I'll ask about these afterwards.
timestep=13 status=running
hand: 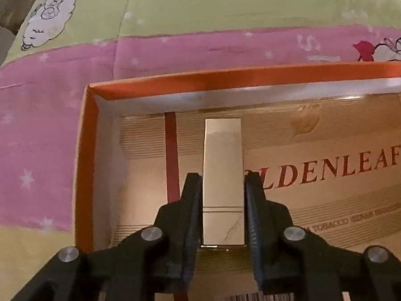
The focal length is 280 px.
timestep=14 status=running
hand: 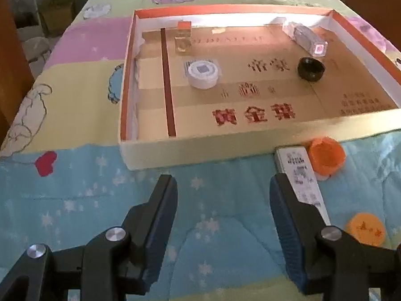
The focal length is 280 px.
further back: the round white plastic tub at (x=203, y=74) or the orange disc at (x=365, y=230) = the round white plastic tub
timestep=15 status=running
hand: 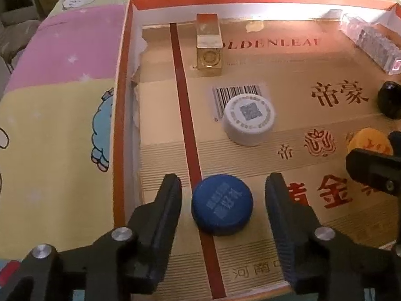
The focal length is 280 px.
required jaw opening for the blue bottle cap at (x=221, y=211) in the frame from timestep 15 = 29 mm
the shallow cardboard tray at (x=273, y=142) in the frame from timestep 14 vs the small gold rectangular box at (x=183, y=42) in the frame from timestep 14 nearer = the shallow cardboard tray
